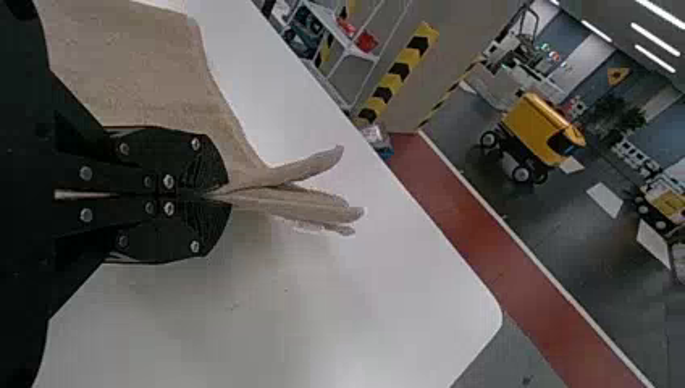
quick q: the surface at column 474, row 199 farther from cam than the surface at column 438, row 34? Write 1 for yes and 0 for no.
1
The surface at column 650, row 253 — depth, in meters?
4.69
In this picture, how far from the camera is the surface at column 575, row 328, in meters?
2.24
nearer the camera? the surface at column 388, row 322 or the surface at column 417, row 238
surface at column 388, row 322
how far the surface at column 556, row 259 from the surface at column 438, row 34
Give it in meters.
2.02
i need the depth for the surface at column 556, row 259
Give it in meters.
2.84
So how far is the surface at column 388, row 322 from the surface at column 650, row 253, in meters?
5.99
